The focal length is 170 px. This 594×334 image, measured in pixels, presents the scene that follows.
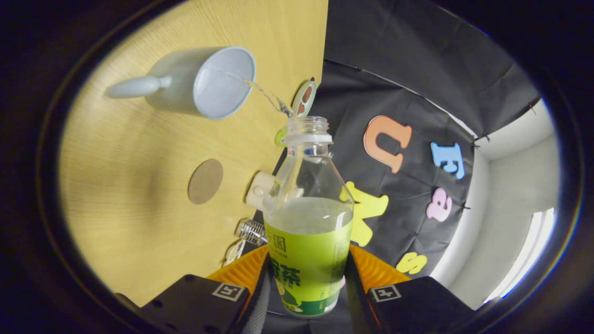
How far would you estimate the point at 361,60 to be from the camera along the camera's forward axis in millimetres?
764

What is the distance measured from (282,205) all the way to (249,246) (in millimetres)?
862

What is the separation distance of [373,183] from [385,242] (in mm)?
425

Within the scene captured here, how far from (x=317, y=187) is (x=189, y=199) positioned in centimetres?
33.1

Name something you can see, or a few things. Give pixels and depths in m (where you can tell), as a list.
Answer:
- cup (201,82)
- wooden table (128,195)
- bottle (307,232): 0.092 m
- thin stream (267,96)
- round brown coaster (205,181): 0.360 m

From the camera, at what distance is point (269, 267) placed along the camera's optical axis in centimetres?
10.8

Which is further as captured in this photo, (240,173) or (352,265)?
(240,173)

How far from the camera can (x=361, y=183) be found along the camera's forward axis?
2.727 ft

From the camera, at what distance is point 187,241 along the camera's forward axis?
1.063 feet

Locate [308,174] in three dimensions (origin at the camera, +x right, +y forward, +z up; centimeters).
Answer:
(0.7, 10.8, -0.5)

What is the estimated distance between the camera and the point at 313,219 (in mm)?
95

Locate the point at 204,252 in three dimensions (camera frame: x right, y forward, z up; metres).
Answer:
(-0.321, 0.433, -0.321)

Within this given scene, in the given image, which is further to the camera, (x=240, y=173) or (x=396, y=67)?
(x=396, y=67)

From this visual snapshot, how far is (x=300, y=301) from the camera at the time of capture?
9.8 centimetres

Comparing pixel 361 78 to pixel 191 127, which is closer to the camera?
pixel 191 127

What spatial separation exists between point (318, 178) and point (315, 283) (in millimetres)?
91

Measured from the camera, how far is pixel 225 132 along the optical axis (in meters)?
0.360

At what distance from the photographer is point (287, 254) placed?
3.81 inches
